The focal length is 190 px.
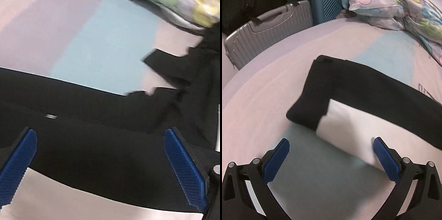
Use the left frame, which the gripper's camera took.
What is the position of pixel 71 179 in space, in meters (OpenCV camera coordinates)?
(-0.043, 0.083, 0.210)

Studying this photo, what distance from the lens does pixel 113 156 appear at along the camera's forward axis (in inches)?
9.17

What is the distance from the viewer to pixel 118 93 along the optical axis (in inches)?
11.81

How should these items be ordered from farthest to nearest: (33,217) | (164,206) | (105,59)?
(105,59), (164,206), (33,217)

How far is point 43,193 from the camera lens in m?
0.20

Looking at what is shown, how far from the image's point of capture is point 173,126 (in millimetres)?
268

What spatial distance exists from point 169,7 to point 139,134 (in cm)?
30.7

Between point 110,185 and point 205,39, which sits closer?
point 110,185

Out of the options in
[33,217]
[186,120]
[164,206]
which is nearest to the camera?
[33,217]

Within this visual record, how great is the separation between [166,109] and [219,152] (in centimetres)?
11.8

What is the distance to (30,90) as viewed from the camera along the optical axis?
258 millimetres

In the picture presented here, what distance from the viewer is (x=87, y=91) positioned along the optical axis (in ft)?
0.92

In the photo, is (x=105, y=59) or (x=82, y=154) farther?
(x=105, y=59)

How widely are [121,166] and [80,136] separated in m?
0.06

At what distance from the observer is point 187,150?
92mm

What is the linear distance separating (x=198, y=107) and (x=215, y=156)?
0.281 feet

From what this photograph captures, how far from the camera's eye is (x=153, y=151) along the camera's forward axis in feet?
0.81

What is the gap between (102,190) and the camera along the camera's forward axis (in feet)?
0.70

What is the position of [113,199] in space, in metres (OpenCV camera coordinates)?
(0.006, 0.108, 0.210)

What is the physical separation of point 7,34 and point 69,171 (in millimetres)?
286

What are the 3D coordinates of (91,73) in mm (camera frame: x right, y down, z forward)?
(-29, -60, 309)

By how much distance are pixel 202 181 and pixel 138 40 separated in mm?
341
